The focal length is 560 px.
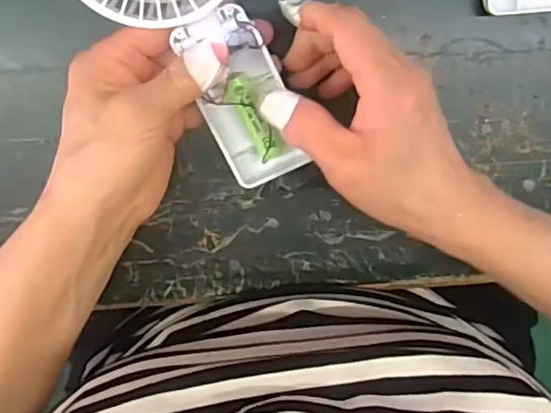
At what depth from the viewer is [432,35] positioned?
0.32m

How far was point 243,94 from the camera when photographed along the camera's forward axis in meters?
0.28

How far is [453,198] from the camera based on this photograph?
0.853 feet

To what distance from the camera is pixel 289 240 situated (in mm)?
351

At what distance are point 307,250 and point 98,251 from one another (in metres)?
0.13

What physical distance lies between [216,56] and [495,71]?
180 mm

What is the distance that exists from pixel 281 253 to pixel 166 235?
0.07 m

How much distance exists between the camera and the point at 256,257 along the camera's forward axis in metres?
0.35

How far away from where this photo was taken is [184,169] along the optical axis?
0.34 metres

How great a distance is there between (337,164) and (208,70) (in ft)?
0.24

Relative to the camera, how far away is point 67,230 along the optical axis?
0.26 metres

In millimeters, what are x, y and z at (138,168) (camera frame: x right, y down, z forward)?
(-63, -19, 259)

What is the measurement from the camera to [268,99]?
259 millimetres

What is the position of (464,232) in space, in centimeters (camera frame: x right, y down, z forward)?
(8.7, 1.0, 26.1)

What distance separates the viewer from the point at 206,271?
0.35m

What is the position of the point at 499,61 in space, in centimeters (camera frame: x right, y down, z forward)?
(13.7, -8.9, 32.9)
